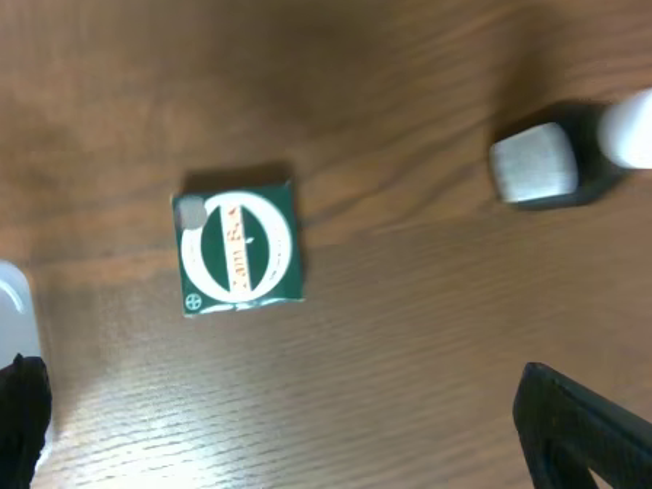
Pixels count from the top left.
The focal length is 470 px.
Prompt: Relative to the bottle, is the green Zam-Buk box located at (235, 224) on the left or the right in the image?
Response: Left

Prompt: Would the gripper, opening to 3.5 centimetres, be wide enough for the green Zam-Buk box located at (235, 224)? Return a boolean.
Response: False

